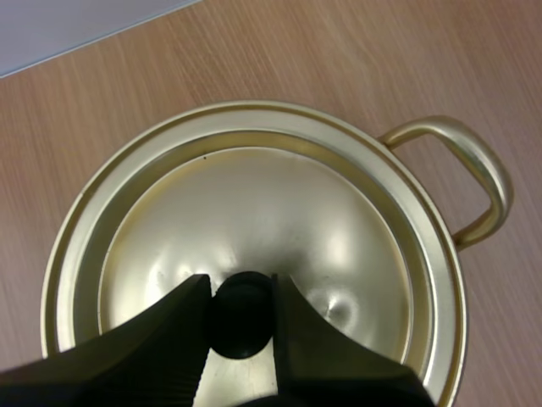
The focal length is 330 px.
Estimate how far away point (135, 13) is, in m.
0.217
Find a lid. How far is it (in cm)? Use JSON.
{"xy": [230, 188], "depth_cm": 14.9}
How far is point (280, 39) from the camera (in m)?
0.217
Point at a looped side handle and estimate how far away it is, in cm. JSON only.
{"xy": [458, 137], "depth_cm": 11.3}
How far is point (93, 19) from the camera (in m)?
0.214
